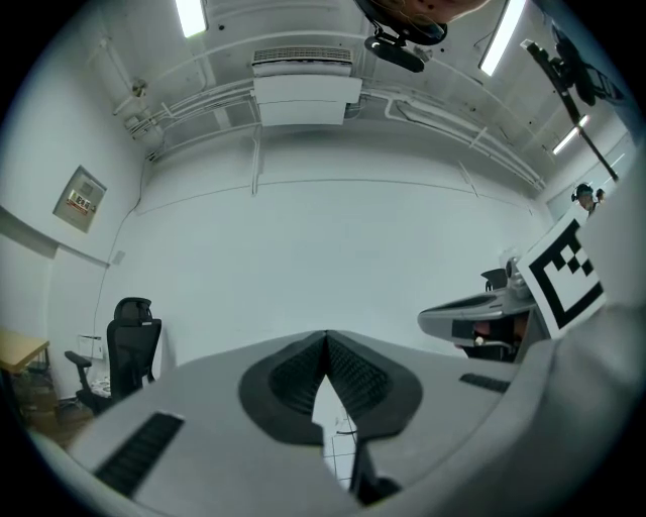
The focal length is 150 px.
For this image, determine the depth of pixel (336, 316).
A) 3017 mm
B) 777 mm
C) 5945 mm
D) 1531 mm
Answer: B
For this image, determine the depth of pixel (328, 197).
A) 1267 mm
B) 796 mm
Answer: B
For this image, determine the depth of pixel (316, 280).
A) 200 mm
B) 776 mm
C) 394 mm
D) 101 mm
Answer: B
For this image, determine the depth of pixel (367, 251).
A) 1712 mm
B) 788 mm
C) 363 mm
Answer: B
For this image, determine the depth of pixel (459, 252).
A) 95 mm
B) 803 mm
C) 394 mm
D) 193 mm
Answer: B
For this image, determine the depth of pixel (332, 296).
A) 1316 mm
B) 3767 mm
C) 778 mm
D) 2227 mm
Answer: C
